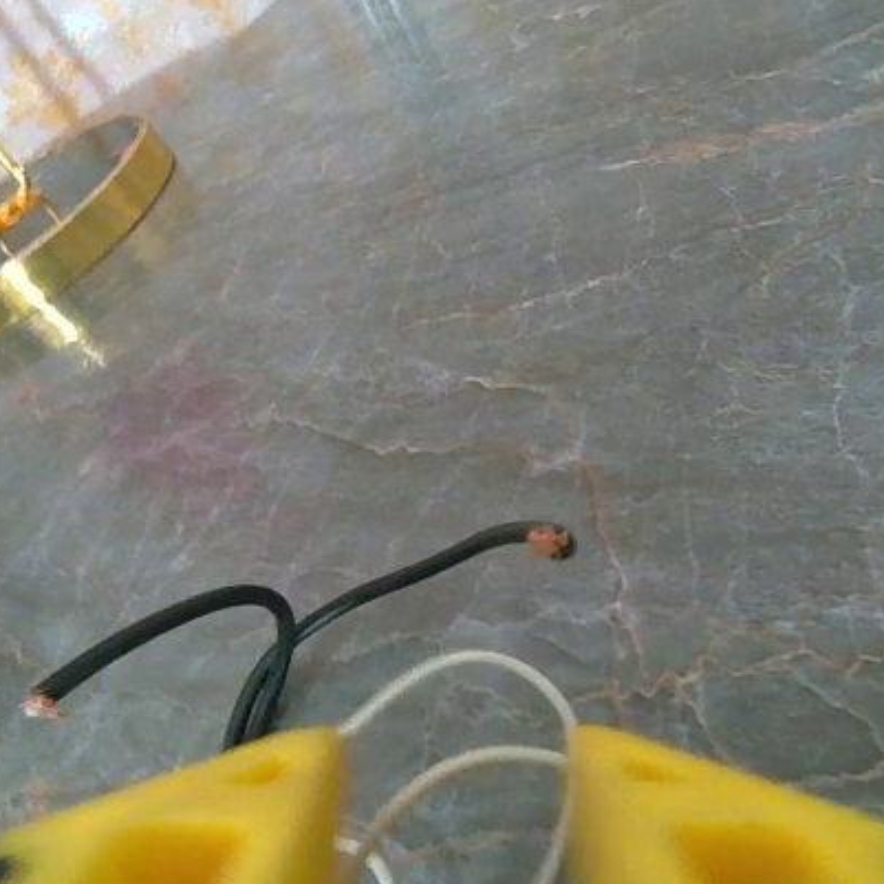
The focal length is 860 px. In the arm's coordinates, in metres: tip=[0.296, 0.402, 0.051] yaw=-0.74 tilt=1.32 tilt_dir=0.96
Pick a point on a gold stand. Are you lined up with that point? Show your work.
Gold stand: at (31, 241)
Where the gripper would land if lowered vertically: (569, 879)
Error right in the picture ~ -0.204 m
Error up in the picture ~ 0.282 m
Picture right, in the arm's axes = (cos(yaw), sin(yaw)) = (cos(-0.74), sin(-0.74)) = (0.738, -0.674)
Picture up, in the arm's axes = (-sin(yaw), cos(yaw)) = (0.674, 0.738)
Move = error right * picture right + error up * picture up = -0.204 * (0.738, -0.674) + 0.282 * (0.674, 0.738) = (0.040, 0.346) m
New position = tip + move = (0.296, 0.402) + (0.040, 0.346) = (0.336, 0.748) m
Distance to move = sqrt(0.040**2 + 0.346**2) = 0.348 m
Lined up (within 0.02 m)? 0.348 >= 0.02, so no
